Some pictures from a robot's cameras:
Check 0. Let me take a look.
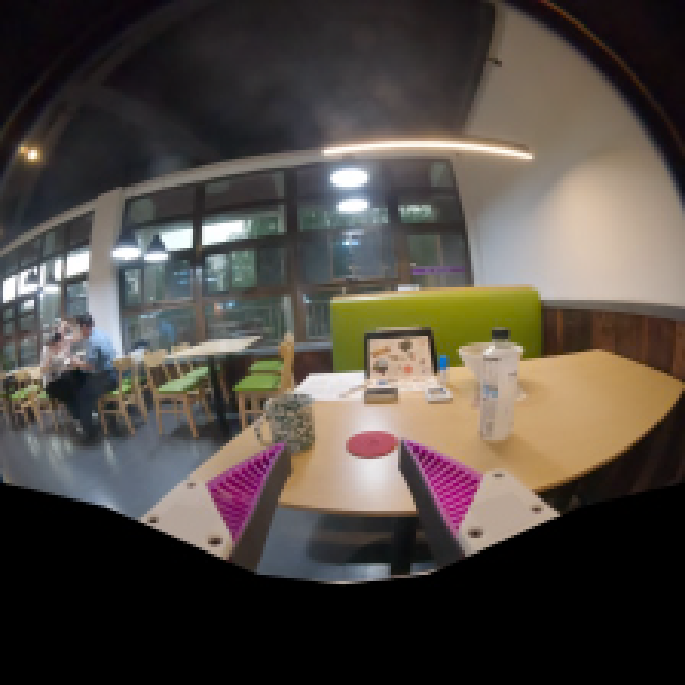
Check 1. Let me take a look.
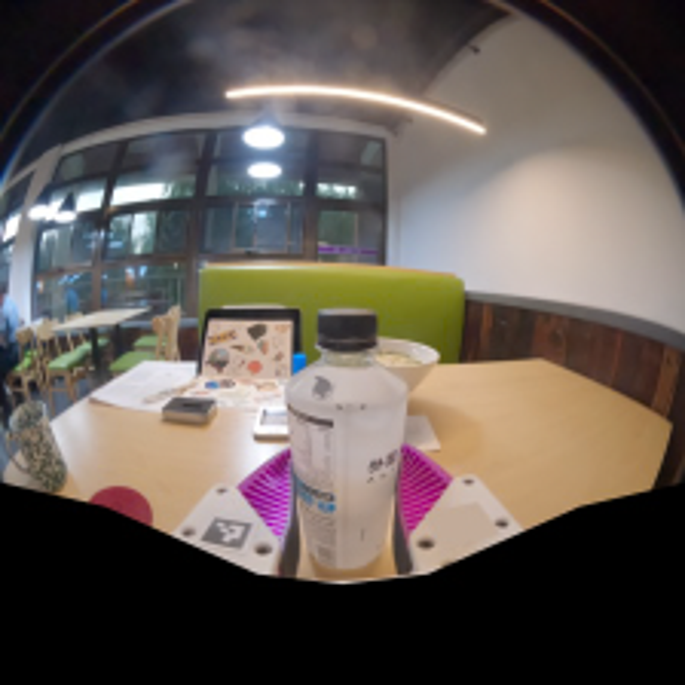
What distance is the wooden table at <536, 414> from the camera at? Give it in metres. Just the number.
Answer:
0.40
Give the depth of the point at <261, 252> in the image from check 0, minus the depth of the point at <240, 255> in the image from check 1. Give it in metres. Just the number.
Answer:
0.51
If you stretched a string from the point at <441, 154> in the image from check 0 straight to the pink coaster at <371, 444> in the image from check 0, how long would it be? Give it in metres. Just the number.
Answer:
3.76
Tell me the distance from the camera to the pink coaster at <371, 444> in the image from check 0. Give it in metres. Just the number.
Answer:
0.45
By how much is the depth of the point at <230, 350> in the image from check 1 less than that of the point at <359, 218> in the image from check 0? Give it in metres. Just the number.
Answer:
2.62
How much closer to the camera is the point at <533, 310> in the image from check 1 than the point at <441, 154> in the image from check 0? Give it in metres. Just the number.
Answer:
1.90
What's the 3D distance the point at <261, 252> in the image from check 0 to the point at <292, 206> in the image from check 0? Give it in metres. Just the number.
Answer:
0.73
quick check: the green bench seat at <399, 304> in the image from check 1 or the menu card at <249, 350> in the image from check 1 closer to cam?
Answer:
menu card
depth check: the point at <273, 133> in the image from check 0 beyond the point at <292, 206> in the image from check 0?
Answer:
No
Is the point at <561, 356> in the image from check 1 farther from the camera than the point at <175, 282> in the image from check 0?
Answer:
No
